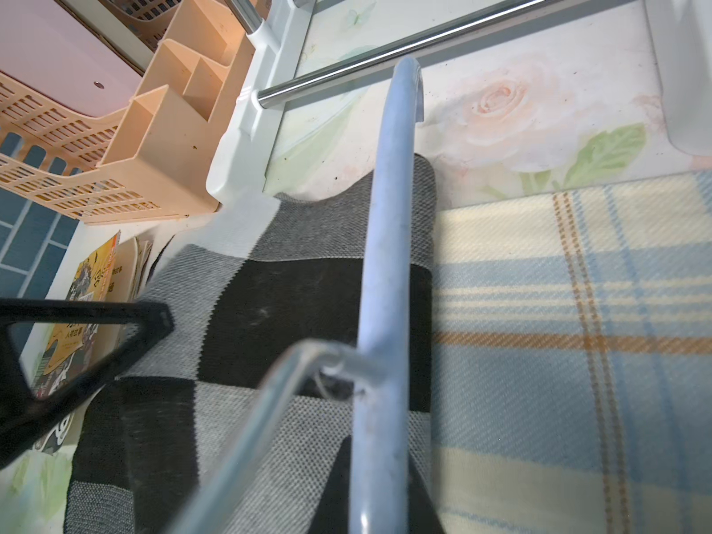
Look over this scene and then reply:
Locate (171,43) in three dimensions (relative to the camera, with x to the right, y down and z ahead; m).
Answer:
(-0.211, -0.238, 0.359)

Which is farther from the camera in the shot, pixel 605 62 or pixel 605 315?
pixel 605 62

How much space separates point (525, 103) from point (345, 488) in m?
0.267

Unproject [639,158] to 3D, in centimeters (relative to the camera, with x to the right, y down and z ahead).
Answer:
(17.3, -6.1, 17.9)

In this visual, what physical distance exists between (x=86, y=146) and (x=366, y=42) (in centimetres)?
41.4

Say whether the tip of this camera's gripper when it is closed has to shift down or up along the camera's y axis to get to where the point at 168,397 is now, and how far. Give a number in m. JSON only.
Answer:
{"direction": "down", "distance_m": 0.034}

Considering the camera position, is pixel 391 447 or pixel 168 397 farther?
pixel 168 397

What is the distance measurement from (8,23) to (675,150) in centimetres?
54.7

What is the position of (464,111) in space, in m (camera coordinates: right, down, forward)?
(0.092, -0.121, 0.254)

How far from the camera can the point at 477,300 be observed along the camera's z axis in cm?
17.5

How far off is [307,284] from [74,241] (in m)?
0.556

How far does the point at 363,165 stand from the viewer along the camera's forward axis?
0.931 feet

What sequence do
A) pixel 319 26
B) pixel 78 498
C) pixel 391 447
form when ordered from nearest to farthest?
1. pixel 391 447
2. pixel 78 498
3. pixel 319 26

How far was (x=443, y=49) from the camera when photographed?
0.960 ft

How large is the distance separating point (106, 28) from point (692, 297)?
0.513 metres

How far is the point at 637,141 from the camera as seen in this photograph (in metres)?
0.184

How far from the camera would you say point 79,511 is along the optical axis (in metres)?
0.233

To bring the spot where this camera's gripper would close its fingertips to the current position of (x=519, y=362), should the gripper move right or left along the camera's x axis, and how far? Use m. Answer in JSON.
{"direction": "right", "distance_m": 0.083}

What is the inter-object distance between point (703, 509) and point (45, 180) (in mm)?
605

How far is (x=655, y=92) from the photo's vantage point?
7.49 inches

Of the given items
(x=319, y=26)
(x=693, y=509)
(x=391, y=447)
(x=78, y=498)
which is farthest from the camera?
(x=319, y=26)

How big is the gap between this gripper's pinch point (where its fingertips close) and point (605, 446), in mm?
115

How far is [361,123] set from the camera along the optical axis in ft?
1.013

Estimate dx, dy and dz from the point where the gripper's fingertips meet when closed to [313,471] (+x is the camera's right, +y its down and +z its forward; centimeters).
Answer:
(-2.6, 4.7, 6.2)

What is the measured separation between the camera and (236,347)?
0.686 feet

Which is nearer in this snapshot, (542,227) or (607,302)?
(607,302)

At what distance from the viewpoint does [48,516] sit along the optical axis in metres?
0.303
